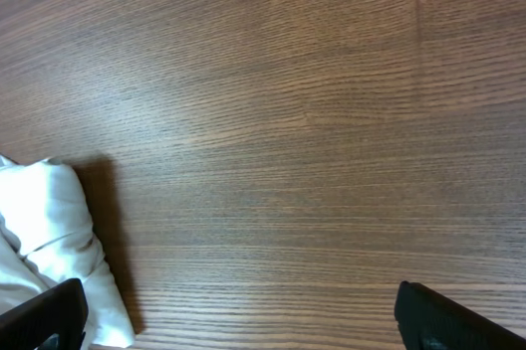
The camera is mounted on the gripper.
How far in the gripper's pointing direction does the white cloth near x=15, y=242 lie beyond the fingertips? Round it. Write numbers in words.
sixteen centimetres
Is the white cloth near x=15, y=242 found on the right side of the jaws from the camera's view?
no
